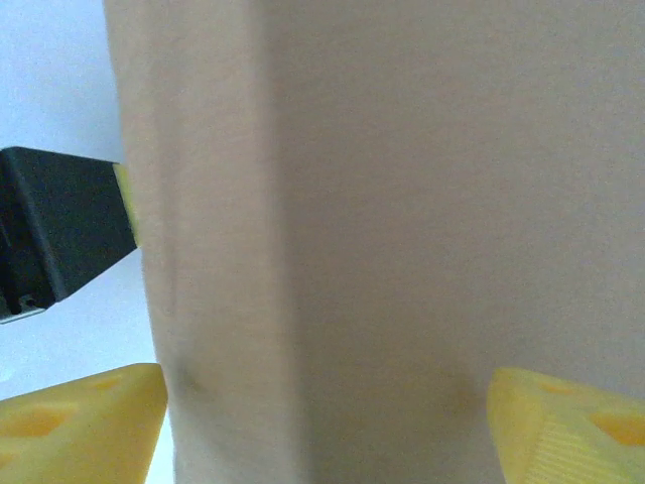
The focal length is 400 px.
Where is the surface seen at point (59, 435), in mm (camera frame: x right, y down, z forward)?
(-41, 30, 62)

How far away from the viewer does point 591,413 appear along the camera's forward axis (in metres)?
0.068

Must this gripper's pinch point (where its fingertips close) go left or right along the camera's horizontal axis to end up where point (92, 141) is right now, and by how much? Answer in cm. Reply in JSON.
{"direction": "left", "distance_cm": 14.9}

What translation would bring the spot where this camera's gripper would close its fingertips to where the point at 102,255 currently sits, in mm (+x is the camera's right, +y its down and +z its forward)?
(-92, -28, 69)

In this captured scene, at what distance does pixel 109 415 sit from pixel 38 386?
297 mm

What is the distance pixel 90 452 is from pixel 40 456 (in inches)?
0.42

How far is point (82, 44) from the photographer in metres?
0.250

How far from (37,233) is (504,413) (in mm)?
164

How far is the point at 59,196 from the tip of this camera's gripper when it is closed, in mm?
129

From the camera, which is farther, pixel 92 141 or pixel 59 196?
pixel 92 141

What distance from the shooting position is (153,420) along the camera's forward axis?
0.292ft

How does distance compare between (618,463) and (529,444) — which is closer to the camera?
(618,463)

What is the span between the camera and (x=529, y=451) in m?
0.076

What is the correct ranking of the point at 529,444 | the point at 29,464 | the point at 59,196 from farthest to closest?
the point at 59,196 > the point at 529,444 > the point at 29,464

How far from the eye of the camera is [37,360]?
11.62 inches

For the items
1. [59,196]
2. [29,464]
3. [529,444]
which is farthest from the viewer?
[59,196]

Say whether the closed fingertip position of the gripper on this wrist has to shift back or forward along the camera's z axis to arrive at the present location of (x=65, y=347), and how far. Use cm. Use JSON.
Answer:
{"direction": "forward", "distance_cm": 18.9}

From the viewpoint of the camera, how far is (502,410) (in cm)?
8.7

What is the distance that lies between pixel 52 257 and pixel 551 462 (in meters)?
0.167

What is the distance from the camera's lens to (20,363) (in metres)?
0.302

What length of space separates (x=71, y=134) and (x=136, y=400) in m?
0.243

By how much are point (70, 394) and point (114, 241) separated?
105 millimetres

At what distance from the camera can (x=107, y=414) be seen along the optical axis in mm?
71

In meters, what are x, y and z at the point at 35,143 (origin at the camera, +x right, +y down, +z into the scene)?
(-0.197, -0.068, 0.272)

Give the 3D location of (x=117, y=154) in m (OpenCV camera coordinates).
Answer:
(-0.127, -0.055, 0.247)

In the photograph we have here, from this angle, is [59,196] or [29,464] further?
[59,196]

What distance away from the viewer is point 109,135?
24.8 centimetres
